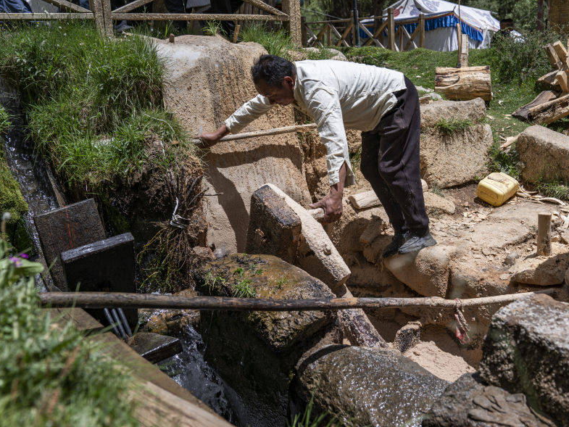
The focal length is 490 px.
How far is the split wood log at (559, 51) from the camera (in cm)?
731.6
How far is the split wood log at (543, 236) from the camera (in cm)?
446.1
